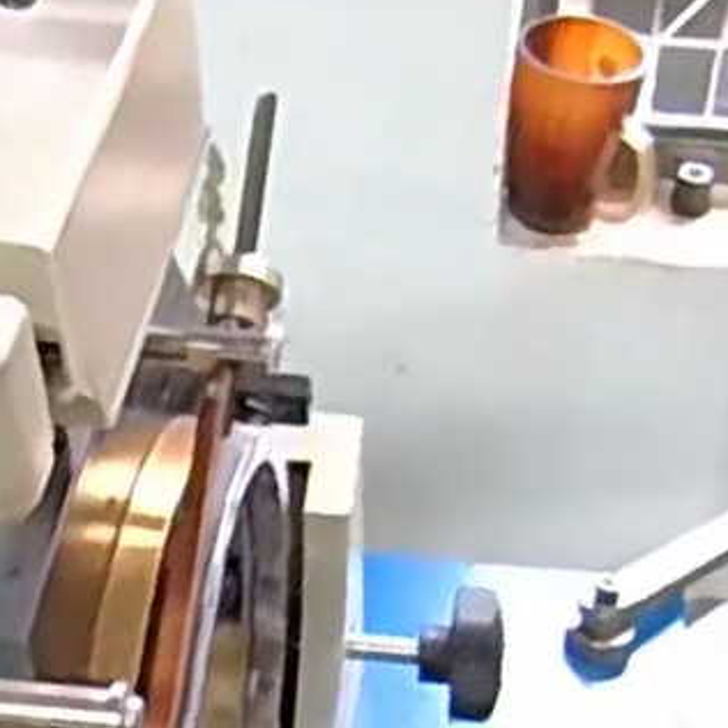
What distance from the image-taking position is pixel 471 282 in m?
0.986

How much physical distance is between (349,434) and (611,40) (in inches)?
15.31

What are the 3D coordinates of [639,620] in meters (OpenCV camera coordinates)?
(0.150, 0.140, 0.848)

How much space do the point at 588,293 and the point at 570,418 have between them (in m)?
0.093

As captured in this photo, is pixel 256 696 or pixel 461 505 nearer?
pixel 256 696

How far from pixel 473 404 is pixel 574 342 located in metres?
0.081

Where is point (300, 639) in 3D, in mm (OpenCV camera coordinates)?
(-28, 124, 703)

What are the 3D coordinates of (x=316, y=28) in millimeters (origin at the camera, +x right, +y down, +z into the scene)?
(-27, -190, 883)

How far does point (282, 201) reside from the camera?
932 mm

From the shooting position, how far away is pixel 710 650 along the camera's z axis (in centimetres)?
88.2

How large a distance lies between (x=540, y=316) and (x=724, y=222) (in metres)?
0.132

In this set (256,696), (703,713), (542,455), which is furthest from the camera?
(542,455)

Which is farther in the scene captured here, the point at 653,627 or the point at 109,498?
the point at 653,627

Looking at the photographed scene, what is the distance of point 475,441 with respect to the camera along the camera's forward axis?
105.2 centimetres

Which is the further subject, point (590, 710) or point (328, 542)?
point (590, 710)

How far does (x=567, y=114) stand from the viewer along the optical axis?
3.011 feet

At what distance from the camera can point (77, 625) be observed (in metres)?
0.482

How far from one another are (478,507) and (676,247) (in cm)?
23.4

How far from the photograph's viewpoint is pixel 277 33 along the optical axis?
0.880 m

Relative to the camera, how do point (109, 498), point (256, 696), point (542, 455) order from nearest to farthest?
point (109, 498) < point (256, 696) < point (542, 455)

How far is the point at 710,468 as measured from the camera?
102.7 cm

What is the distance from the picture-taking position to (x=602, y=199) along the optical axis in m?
0.957

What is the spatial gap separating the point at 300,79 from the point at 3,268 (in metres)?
0.678
